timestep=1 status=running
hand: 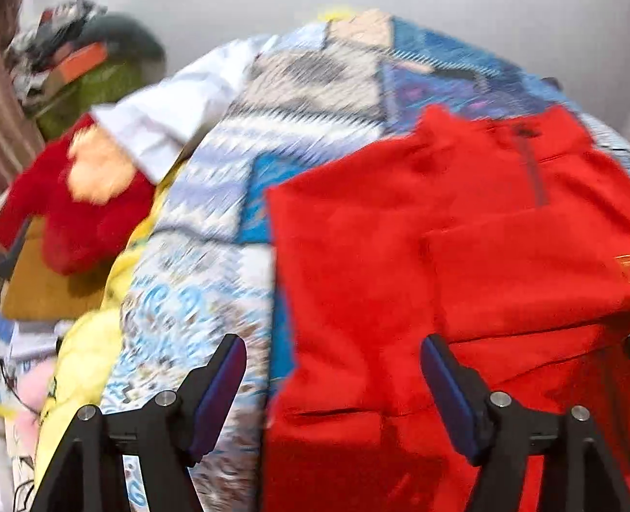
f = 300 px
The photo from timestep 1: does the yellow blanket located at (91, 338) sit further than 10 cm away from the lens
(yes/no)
Yes
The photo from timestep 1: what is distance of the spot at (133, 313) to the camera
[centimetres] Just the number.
18.2
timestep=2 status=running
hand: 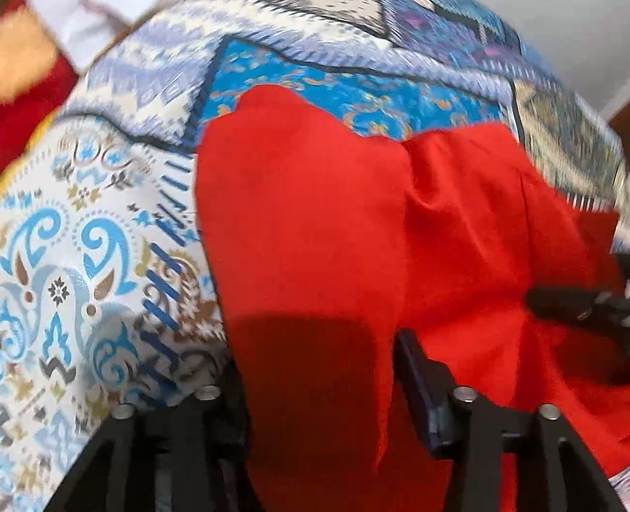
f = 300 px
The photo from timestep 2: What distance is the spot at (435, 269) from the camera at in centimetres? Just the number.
13.1
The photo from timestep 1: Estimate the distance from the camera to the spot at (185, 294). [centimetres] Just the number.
19.7
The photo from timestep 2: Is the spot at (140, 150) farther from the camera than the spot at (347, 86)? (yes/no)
No
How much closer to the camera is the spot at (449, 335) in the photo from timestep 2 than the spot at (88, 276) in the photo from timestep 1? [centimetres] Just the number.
19.5
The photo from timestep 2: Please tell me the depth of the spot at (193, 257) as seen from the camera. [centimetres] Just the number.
12.5
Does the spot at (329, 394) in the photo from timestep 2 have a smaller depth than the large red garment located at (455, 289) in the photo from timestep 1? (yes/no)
Yes
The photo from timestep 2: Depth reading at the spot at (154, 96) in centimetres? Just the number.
16.3
